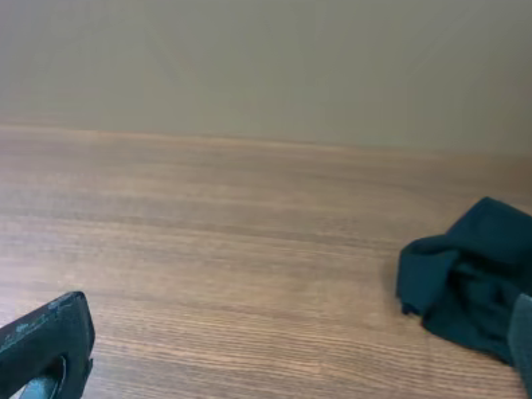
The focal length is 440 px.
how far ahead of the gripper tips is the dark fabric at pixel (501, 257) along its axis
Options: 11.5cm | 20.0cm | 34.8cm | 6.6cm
20.0cm
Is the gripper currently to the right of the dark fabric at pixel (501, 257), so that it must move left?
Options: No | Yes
No
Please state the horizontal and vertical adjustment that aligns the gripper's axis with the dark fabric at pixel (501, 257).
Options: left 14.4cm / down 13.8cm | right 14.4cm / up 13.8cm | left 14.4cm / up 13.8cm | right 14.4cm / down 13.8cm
right 14.4cm / down 13.8cm
